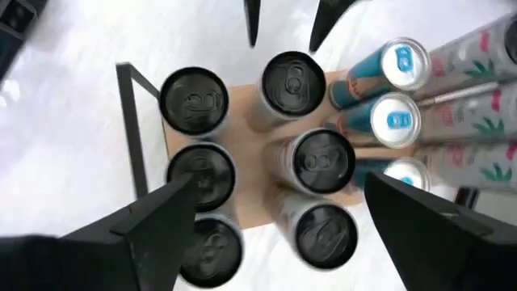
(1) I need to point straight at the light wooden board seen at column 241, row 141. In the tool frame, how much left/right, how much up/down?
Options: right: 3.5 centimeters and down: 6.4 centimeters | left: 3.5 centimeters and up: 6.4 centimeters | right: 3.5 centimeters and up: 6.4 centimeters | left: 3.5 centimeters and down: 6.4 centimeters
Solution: left: 3.5 centimeters and down: 6.4 centimeters
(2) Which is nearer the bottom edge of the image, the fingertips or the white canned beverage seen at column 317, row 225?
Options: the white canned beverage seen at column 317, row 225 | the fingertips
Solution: the white canned beverage seen at column 317, row 225
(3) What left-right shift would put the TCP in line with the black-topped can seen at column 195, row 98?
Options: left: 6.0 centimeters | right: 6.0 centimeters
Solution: left: 6.0 centimeters
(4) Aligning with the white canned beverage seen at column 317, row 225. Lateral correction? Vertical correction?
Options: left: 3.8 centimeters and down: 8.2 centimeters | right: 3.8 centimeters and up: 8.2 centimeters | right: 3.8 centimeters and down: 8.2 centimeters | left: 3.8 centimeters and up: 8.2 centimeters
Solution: right: 3.8 centimeters and down: 8.2 centimeters
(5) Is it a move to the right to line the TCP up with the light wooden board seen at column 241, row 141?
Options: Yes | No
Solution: No
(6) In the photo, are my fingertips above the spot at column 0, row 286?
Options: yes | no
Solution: yes
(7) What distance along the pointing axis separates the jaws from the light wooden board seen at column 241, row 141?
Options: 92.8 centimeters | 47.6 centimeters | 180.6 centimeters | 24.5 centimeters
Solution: 24.5 centimeters
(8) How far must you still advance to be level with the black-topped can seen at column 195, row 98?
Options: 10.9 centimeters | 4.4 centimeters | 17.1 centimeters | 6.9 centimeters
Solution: 10.9 centimeters
